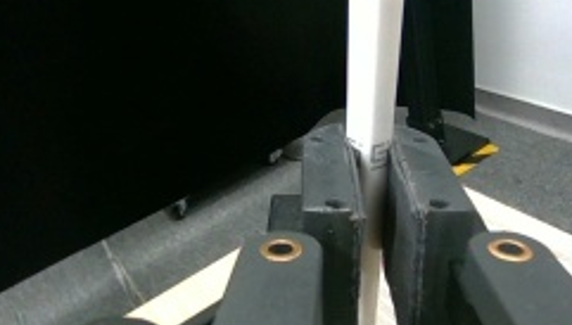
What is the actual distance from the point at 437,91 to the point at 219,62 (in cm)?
71.4

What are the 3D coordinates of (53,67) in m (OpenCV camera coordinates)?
(-0.566, -0.233, 1.283)

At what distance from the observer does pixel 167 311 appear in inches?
22.31

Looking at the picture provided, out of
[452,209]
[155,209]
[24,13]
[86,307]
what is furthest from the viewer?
[155,209]

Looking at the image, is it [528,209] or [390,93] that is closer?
[390,93]

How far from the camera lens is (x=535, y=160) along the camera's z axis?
156.1cm

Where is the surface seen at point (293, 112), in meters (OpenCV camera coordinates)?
(0.027, -0.172, 1.766)

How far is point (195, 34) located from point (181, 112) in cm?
23.3

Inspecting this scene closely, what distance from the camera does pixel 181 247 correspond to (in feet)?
5.283

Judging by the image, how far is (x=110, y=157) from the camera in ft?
4.800

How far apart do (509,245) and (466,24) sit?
64.04 inches

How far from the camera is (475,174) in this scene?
1.581 metres

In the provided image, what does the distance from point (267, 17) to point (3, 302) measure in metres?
1.155

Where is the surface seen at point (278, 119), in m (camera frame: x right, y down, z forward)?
(-0.021, -0.145, 1.744)

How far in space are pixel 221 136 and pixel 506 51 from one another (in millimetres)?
1008

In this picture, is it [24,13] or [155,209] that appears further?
[155,209]

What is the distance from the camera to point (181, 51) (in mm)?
1451

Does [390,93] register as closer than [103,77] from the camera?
Yes

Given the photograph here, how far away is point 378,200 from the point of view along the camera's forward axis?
0.316 feet

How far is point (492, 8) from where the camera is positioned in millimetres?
1676

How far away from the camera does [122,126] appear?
4.738 feet

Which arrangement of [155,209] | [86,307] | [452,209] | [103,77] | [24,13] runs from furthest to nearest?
[155,209] → [86,307] → [103,77] → [24,13] → [452,209]

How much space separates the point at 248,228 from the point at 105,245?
48.2cm
